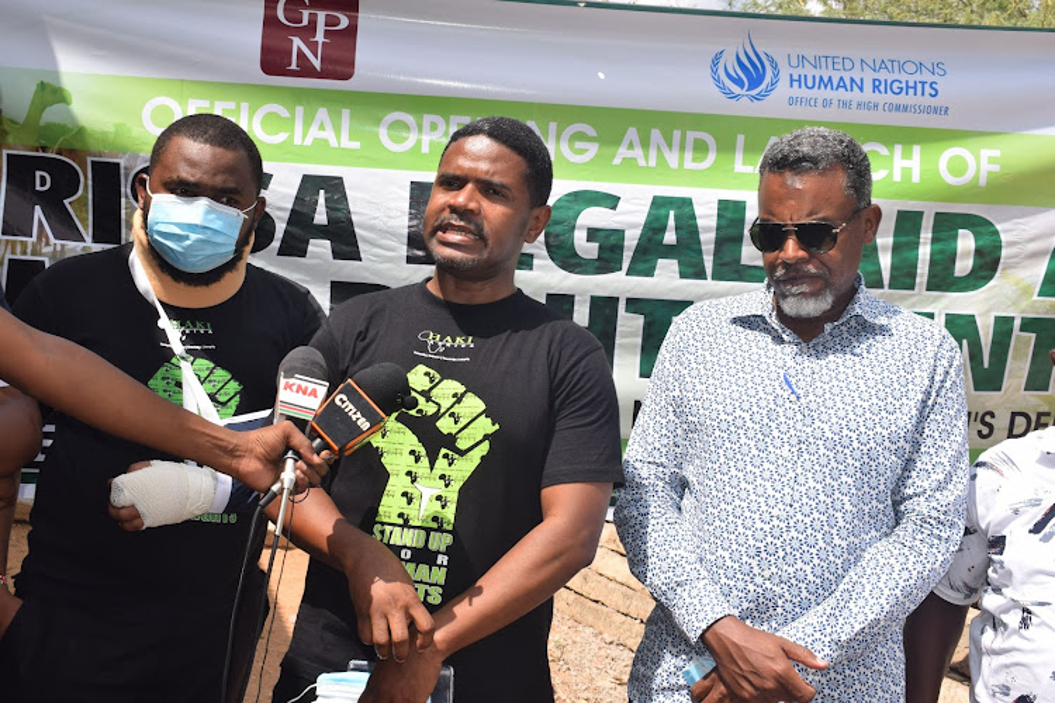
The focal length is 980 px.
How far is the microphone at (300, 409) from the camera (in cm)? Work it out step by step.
Edges: (307, 346), (287, 494)
Real span across the line of sight: about 28.4 cm
Apparent span = sqrt((307 - 287)^2 + (494 - 346)^2) = 149 px
Depth = focal length * real span / apparent span = 980 * 28.4 / 149 = 186.8 cm
